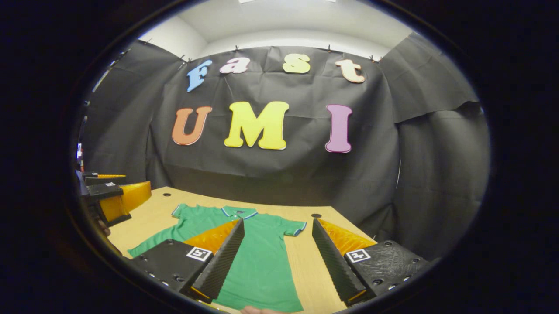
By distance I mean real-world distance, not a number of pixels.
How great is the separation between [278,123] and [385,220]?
95.3 cm

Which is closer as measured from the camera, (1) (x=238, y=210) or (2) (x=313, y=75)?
(1) (x=238, y=210)

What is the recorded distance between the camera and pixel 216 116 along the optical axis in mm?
770

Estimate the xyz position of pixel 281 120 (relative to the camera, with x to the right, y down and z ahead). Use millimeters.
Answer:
(5, -256, 744)

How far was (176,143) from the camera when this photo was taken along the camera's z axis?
748 millimetres

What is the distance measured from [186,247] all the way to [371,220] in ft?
3.058

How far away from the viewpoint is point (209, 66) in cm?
82.6

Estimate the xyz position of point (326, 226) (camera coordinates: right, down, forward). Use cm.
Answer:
(4.7, 7.6, 12.3)

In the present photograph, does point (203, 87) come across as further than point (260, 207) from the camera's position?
Yes

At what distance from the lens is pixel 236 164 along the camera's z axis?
0.727m

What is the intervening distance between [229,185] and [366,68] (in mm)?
1371

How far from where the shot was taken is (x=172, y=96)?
2.612 feet

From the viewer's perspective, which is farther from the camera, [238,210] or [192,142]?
[192,142]

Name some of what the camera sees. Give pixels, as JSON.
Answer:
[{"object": "bare table", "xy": [305, 270]}]

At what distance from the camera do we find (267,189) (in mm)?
748

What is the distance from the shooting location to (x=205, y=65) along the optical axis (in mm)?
832

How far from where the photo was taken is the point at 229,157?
73.2 cm

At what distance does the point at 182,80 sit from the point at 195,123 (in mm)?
652
